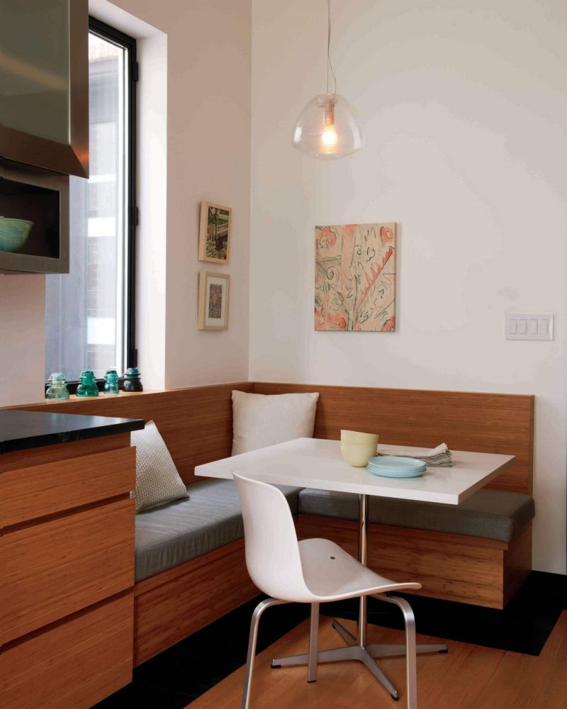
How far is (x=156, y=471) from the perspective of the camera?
297 cm

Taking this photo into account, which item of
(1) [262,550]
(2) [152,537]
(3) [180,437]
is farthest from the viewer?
(3) [180,437]

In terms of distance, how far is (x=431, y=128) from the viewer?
3.81m

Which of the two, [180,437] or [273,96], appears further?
[273,96]

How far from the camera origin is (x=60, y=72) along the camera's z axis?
98.8 inches

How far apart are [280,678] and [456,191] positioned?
2.40 metres

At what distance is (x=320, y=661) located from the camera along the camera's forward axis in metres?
2.57

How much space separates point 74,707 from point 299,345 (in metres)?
2.38

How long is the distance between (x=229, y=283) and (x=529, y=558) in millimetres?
2029

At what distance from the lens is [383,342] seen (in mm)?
3949

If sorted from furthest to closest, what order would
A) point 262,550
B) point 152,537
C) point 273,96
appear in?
point 273,96, point 152,537, point 262,550

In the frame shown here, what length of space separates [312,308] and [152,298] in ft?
2.96

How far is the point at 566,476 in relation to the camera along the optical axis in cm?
355

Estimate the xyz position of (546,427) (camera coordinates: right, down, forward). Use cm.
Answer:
(123, 34, 359)

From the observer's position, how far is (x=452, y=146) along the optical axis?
3766 mm

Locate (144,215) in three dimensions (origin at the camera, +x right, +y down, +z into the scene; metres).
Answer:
(-0.67, -0.67, 3.71)

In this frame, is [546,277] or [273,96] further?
[273,96]

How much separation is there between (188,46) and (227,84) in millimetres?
355

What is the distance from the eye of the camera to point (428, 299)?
383 centimetres

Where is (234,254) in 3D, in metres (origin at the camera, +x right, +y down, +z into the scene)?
(-0.27, -0.54, 4.18)

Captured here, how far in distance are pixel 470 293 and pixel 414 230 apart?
431 mm

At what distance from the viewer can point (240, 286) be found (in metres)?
4.24

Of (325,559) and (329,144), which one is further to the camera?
(329,144)
